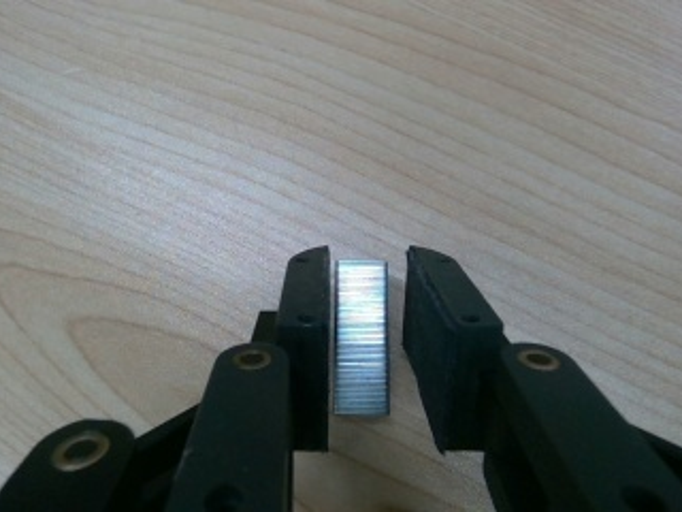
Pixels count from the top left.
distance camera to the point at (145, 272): 119 mm
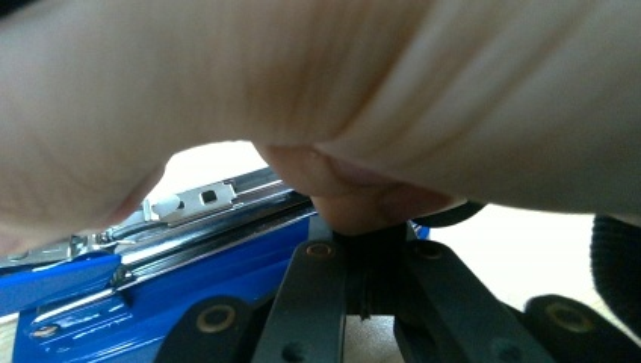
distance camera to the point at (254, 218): 131 mm
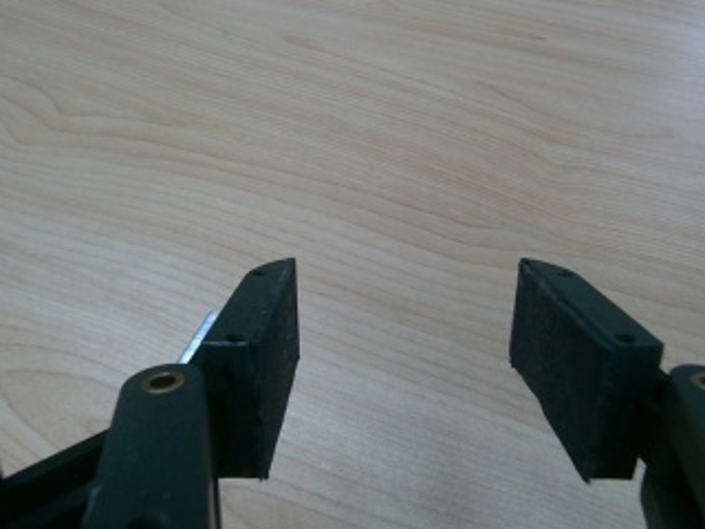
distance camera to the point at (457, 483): 140 mm
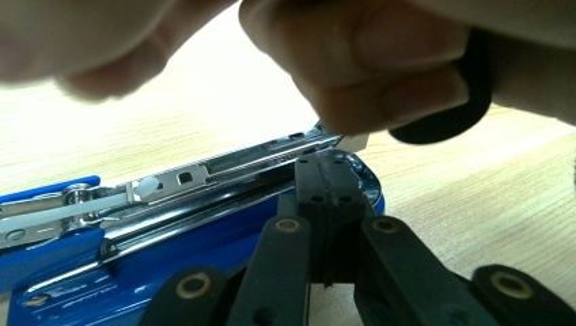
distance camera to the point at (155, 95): 198 mm
